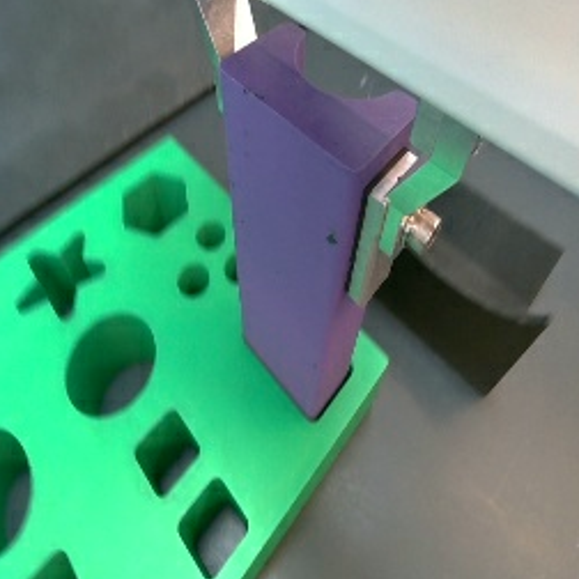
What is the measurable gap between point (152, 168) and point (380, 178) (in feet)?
0.736

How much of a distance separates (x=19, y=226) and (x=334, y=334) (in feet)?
1.045

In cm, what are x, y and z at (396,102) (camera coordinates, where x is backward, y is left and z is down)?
(-11.6, -3.4, -4.5)

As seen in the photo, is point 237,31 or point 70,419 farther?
point 70,419

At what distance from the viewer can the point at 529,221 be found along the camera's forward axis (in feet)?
1.121

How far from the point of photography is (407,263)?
254 millimetres

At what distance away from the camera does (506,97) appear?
62mm

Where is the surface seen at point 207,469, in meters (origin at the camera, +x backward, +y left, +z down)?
(-0.183, 0.042, 0.070)

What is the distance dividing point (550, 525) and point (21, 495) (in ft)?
1.078

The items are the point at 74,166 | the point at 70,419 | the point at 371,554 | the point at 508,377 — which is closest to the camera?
the point at 70,419

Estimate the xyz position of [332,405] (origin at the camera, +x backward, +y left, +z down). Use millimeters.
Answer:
(-201, -24, 49)

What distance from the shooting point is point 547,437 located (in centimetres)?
24.8

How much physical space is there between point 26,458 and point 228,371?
0.449 feet

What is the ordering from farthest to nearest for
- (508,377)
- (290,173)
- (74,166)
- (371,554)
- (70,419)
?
(74,166)
(508,377)
(371,554)
(70,419)
(290,173)

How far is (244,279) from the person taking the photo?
0.178 metres

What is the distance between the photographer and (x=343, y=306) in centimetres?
14.4

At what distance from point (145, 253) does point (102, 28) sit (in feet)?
0.709

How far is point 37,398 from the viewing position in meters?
0.196

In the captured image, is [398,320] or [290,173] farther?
[398,320]

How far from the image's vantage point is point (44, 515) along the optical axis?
0.559 ft

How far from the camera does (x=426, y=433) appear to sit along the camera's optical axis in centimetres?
24.7

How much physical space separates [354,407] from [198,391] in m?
0.088
